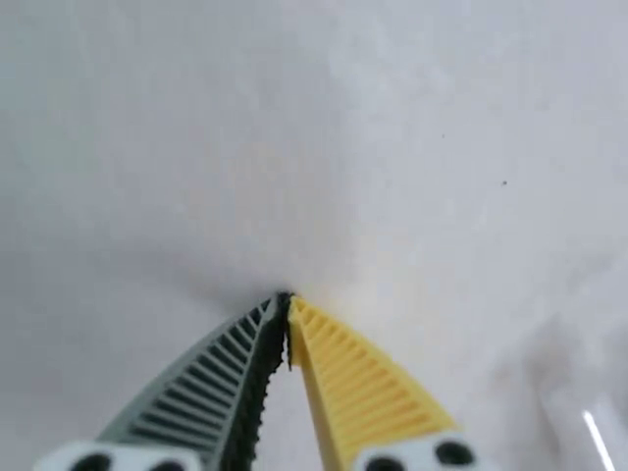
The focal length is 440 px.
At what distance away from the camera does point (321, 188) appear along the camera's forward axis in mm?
121

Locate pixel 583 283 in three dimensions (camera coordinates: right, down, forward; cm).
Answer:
(7.4, 1.3, 12.2)

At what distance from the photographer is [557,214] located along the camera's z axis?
11.7 centimetres

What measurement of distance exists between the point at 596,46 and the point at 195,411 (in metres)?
0.12

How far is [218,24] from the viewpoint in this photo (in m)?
0.10

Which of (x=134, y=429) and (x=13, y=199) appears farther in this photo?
(x=13, y=199)

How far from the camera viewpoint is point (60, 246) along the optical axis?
12.4 centimetres

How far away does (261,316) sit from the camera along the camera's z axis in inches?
4.55

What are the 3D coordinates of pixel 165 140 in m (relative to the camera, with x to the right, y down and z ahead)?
(-0.039, -0.025, 0.115)

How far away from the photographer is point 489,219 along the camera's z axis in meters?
0.12

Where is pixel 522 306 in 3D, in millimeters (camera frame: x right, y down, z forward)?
(60, 20, 129)

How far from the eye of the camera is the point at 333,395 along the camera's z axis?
0.10 m

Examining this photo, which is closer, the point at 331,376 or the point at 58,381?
the point at 331,376

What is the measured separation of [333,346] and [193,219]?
0.170ft

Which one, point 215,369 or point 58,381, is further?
point 58,381

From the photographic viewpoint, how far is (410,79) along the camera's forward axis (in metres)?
0.11

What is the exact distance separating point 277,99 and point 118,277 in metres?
0.07

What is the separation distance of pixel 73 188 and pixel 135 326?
1.73 inches

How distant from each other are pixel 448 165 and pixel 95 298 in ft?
0.35

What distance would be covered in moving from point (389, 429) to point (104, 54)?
0.348ft

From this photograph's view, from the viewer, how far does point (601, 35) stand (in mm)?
99
